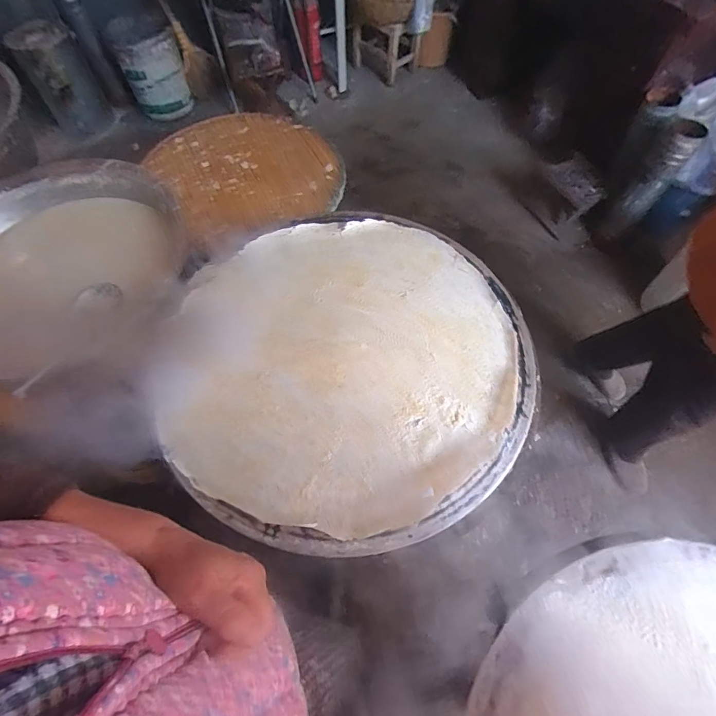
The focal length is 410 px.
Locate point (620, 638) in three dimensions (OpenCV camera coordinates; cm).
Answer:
(30.9, 33.0, 48.0)

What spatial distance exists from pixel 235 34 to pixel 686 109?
2071mm

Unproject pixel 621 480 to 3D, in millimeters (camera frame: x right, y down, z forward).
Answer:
(847, 395, 1310)

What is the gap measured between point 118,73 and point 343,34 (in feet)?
3.715

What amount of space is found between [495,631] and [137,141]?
271.9 cm

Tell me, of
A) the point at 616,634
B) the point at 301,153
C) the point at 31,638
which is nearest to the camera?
the point at 31,638

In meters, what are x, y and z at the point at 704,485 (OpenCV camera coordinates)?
(1.163, 0.428, 1.364)

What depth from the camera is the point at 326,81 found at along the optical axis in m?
2.217

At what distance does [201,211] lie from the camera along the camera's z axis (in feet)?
3.818

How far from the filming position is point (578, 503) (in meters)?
1.286

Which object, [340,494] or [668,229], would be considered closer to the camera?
[340,494]

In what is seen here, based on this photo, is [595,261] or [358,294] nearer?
[358,294]

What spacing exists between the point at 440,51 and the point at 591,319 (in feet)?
5.977

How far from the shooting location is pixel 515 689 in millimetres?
458

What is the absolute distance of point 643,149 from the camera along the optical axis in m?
1.540

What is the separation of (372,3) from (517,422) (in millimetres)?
2271

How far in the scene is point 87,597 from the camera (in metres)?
0.217

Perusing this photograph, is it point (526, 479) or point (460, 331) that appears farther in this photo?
point (526, 479)

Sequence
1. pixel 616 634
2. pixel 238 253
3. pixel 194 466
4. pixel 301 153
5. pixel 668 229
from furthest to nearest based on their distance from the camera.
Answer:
pixel 668 229 > pixel 301 153 > pixel 238 253 > pixel 194 466 > pixel 616 634

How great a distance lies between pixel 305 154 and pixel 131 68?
1429 millimetres

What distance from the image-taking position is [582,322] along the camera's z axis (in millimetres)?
1633

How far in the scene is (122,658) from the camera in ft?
0.693

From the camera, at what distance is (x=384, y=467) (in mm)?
591
